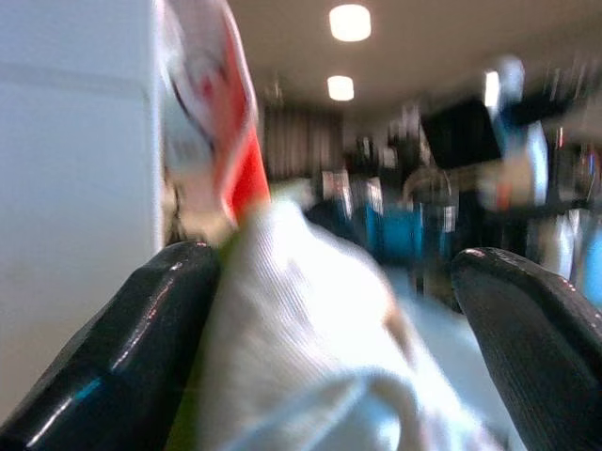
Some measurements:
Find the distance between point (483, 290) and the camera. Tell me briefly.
Depth: 9 centimeters.
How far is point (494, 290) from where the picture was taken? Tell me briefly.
Close to 8 centimeters.
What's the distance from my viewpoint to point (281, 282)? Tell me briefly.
8 centimeters.
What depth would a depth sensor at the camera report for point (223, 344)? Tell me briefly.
Roughly 8 centimeters from the viewpoint.
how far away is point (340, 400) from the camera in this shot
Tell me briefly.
Its depth is about 7 centimeters.
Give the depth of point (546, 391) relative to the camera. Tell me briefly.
It's roughly 7 centimeters from the lens.
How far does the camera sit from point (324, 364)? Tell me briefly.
Estimated at 7 centimeters.
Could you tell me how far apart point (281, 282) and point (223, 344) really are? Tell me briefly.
~2 centimeters
